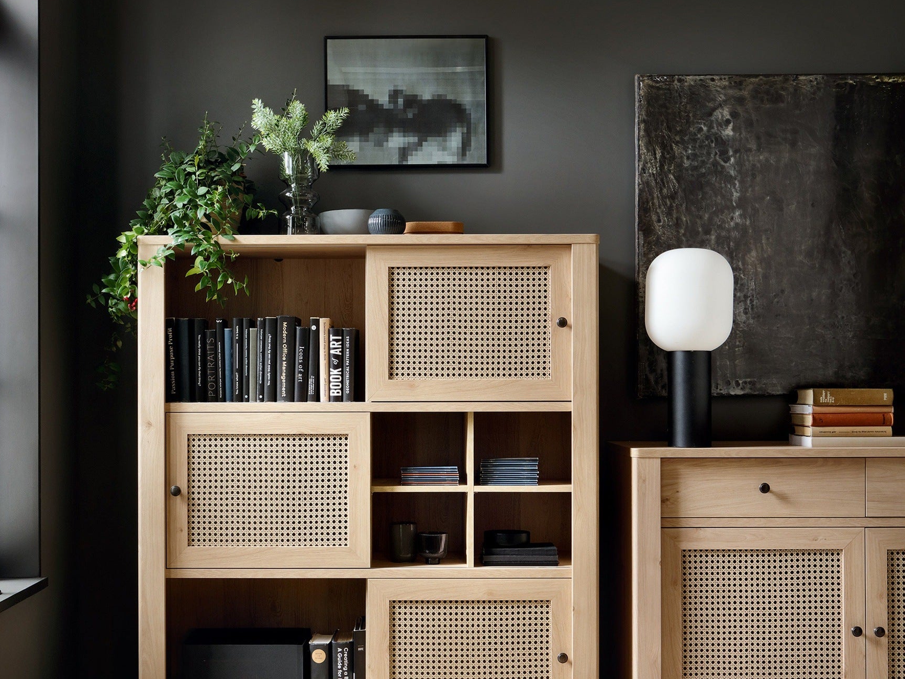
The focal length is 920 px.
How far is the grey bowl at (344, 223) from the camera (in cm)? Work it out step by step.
Endpoints: (317, 221), (367, 221)
Physical size ≈ 14.9 cm
Apparent size = 367 - 317 = 50 px
Distance = focal length · physical size / apparent size = 920 · 14.9 / 50 = 274.2 cm
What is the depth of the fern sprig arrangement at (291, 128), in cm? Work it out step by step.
Endpoints: (251, 124), (355, 155)
Physical size ≈ 31.9 cm
Apparent size = √((355 - 251)² + (155 - 124)²) = 109 px
Distance = focal length · physical size / apparent size = 920 · 31.9 / 109 = 269.2 cm
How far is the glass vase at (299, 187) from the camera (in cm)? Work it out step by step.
Endpoints: (299, 150), (299, 234)
Physical size ≈ 25.1 cm
Apparent size = 234 - 150 = 84 px
Distance = focal length · physical size / apparent size = 920 · 25.1 / 84 = 274.9 cm
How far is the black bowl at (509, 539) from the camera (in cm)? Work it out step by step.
Endpoints: (483, 539), (530, 537)
Physical size ≈ 13.9 cm
Apparent size = √((530 - 483)² + (539 - 537)²) = 47 px
Distance = focal length · physical size / apparent size = 920 · 13.9 / 47 = 272.1 cm
